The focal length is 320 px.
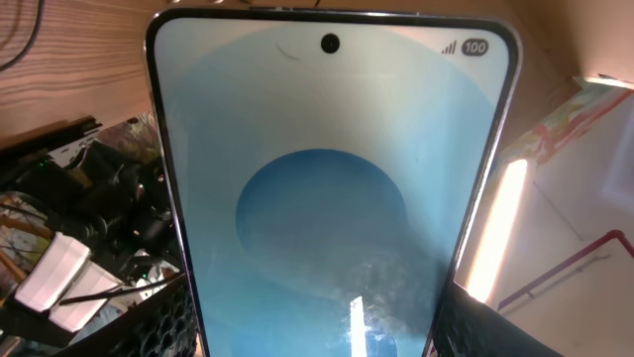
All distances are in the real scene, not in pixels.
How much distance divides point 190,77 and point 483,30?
0.187 ft

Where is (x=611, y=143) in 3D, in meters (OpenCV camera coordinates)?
(2.082, -0.257, 2.248)

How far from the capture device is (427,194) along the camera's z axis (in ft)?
0.24

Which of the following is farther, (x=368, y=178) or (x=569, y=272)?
(x=569, y=272)

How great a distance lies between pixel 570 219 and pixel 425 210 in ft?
8.97

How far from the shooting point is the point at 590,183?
2214 mm

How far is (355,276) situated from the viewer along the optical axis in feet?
0.28

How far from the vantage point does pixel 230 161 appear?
71 millimetres

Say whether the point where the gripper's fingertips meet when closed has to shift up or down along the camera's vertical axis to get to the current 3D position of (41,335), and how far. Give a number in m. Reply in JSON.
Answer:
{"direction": "down", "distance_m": 0.220}

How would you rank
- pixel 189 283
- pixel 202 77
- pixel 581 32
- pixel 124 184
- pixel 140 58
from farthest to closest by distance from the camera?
pixel 581 32
pixel 140 58
pixel 124 184
pixel 189 283
pixel 202 77

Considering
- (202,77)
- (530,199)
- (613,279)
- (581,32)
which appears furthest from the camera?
(530,199)

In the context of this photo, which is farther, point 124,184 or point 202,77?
point 124,184

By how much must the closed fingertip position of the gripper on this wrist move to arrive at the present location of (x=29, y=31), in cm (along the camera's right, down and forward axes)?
(-26.8, -17.2, 20.2)

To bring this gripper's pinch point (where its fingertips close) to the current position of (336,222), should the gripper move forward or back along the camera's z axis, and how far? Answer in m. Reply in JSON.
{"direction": "back", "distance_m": 0.018}

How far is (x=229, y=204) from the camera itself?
76 millimetres

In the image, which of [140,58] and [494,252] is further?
[494,252]

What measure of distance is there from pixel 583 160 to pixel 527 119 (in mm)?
1976

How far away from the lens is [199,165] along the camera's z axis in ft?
0.24

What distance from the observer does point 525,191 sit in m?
2.45

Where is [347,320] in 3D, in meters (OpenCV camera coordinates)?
(0.008, 0.040, 0.091)

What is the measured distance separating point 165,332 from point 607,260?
268.7 centimetres

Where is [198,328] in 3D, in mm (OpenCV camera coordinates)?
(-34, 43, 92)

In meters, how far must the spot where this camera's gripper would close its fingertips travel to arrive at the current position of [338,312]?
0.009

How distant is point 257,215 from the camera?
0.253ft

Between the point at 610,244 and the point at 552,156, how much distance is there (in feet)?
2.49

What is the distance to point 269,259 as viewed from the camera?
0.08 metres

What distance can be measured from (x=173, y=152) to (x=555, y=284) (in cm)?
263.7
